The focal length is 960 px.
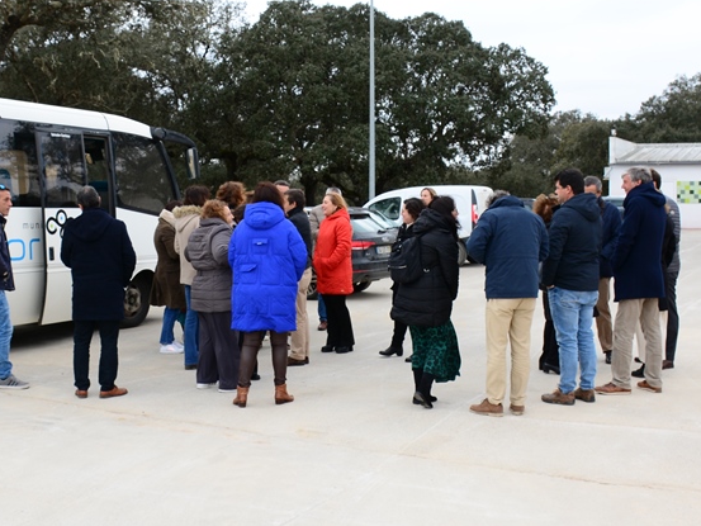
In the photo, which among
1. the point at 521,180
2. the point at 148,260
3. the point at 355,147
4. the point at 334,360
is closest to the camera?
the point at 334,360

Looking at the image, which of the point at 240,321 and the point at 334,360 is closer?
the point at 240,321

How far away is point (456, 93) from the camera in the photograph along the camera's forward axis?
1447 inches

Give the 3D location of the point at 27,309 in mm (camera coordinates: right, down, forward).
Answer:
(-3798, 555, 11006)

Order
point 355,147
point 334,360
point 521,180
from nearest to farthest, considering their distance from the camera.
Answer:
1. point 334,360
2. point 355,147
3. point 521,180

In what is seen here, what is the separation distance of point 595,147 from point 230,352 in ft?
199

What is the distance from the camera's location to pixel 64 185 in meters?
11.6

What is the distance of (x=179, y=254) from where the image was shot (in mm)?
10262

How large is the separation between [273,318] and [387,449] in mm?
1840

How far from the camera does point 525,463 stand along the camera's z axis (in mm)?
6634

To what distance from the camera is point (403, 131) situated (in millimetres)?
35574

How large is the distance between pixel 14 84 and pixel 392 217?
394 inches

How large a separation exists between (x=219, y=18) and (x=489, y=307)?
30.8m

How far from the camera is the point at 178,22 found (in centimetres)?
2267

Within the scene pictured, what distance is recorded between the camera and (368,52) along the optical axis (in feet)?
114

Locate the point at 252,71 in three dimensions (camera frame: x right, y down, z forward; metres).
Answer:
(-3.39, -6.65, 32.91)

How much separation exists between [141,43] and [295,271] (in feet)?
57.0

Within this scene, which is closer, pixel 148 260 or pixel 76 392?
pixel 76 392

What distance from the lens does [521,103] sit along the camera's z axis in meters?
37.5

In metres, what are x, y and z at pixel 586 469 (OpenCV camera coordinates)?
(1.54, 1.35, 6.51)

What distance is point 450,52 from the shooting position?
3739 cm

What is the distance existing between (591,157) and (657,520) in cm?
6284
